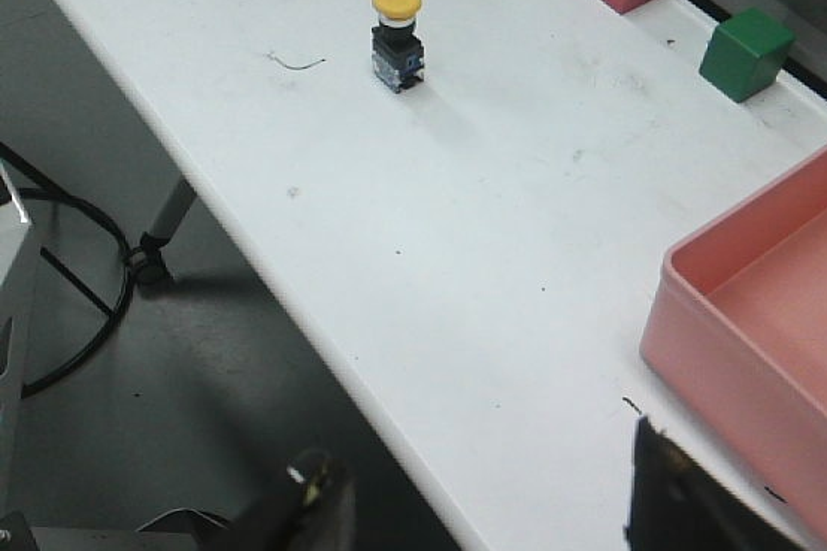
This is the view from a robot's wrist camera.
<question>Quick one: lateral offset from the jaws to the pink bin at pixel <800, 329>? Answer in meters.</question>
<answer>That's 0.216 meters to the right.</answer>
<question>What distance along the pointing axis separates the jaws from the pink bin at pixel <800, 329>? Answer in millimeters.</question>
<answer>364 millimeters or so.</answer>
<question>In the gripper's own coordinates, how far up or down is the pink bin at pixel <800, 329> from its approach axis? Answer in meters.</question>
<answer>Go 0.124 meters down.</answer>
